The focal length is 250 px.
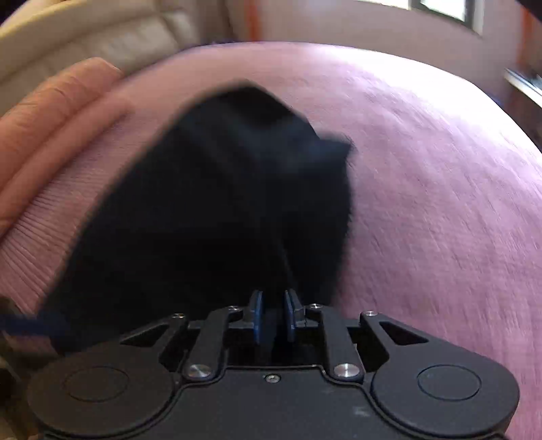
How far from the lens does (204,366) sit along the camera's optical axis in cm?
5.7

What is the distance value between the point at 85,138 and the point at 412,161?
668mm

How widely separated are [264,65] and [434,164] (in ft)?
2.442

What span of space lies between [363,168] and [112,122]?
60.3 cm

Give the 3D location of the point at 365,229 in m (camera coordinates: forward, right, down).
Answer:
(0.261, 0.097, -0.007)

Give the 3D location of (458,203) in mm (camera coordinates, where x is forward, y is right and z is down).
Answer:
(283, 256, -44)

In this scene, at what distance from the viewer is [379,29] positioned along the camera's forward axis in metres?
1.308

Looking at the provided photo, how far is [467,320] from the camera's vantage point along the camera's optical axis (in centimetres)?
18.2

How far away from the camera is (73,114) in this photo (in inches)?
16.08

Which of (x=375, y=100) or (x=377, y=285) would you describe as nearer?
(x=377, y=285)

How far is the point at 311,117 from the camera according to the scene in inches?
17.80

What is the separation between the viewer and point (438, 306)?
7.73 inches

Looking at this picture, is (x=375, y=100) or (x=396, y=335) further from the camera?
(x=375, y=100)

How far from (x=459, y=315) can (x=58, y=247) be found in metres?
0.512

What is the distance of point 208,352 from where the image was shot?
62mm

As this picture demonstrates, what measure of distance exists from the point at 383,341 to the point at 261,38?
2350 millimetres

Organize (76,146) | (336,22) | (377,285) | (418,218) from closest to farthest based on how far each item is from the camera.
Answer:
(377,285) < (418,218) < (76,146) < (336,22)

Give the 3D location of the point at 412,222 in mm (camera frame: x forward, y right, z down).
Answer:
(265, 161, -15)

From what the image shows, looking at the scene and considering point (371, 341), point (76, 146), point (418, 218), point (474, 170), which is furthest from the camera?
point (76, 146)

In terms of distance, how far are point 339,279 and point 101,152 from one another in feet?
1.788

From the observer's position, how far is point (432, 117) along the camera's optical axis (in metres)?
0.479

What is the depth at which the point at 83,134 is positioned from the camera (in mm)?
418

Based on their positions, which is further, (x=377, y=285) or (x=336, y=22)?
(x=336, y=22)
